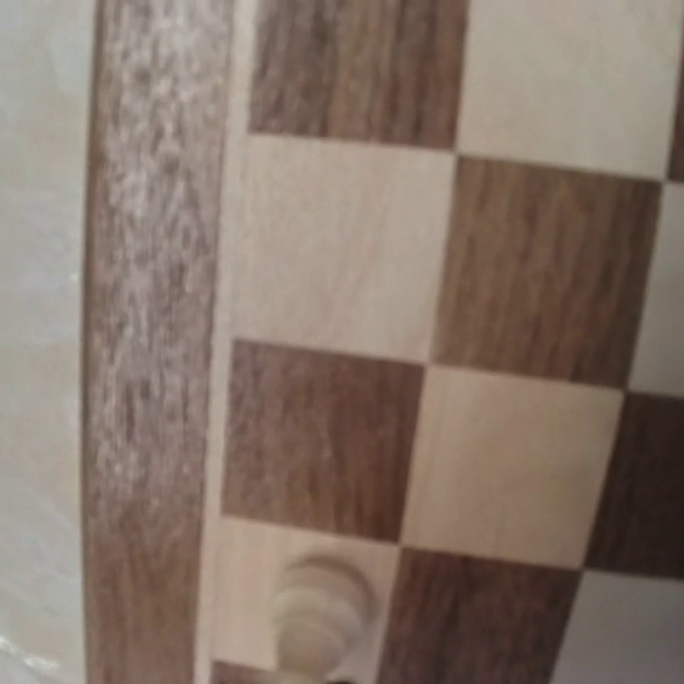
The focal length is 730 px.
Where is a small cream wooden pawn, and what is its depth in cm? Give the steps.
Pixel: (324, 599)
Edges: (273, 620), (369, 622)
Span in pixels = sqrt((369 - 273)^2 + (622 - 620)^2) = 96 px
Physical span ≈ 1.6 cm
Depth = focal length * physical span / span in pixels = 730 * 1.6 / 96 = 12.2 cm
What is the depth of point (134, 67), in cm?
10.4
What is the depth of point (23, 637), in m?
0.168
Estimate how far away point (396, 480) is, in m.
0.111
